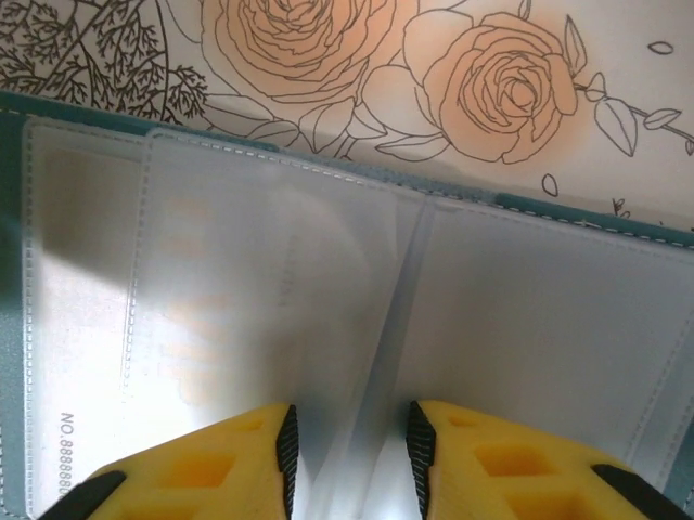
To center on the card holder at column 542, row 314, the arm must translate right.
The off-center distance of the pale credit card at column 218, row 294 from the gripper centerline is 2.7 centimeters to the left.
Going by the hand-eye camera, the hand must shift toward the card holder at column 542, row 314 up.
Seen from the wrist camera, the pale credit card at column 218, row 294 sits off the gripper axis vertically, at 3.0 centimeters up.
